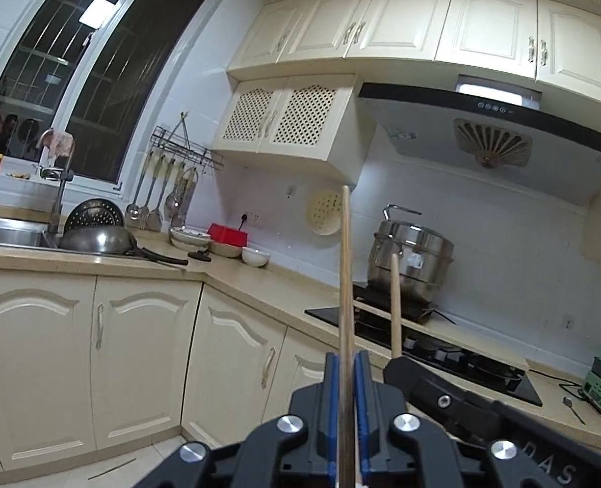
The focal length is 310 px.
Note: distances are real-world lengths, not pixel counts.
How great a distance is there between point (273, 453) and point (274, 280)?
134.5cm

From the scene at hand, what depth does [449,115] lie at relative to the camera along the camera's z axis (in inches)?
33.69

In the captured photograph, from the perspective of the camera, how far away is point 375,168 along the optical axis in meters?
1.445

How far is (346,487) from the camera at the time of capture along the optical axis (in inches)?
3.44

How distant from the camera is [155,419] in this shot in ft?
3.387

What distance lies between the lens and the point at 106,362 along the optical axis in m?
0.829

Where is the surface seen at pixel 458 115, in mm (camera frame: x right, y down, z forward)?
(471, -418, 832)

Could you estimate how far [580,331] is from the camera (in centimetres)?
84.8

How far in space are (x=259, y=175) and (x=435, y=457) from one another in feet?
6.025

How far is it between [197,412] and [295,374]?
56.2 cm

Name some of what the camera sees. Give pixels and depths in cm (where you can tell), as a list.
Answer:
- upright wooden chopstick (344, 274)
- hob (443, 355): 74.9 cm
- steel pot (412, 253): 94.4 cm

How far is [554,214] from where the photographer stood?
98.4cm

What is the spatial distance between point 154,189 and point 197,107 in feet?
1.569

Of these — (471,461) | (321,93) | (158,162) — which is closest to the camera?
(471,461)

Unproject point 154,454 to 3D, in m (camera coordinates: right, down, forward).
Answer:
(-0.645, 0.829, 0.985)

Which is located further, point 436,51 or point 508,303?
point 508,303

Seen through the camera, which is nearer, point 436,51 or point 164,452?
point 436,51

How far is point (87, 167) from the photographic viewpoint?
1.186m
